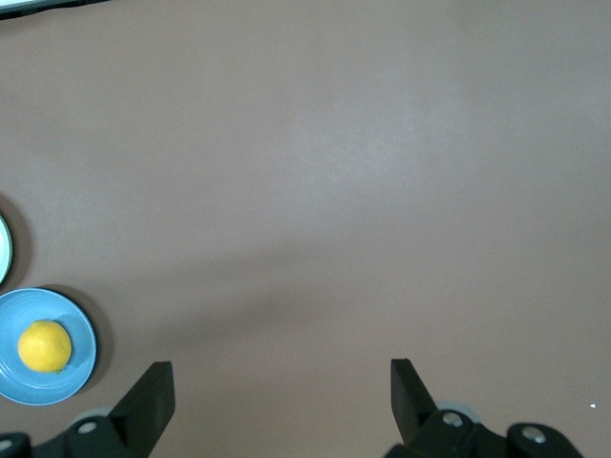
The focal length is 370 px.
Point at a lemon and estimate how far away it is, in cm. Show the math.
Location: (45, 345)
Edges: (44, 321), (44, 371)
Span in the image = 371 − 321 = 50 px
True span ≈ 8.0 cm
Depth = focal length × true span / span in the image = 370 × 8.0 / 50 = 59.2 cm
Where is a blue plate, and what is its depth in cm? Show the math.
Location: (26, 305)
Edges: (48, 290), (48, 404)
Span in the image = 404 − 290 = 114 px
True span ≈ 19.6 cm
Depth = focal length × true span / span in the image = 370 × 19.6 / 114 = 63.6 cm
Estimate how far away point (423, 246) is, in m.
0.604
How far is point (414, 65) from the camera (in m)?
0.577
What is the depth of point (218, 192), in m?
0.598
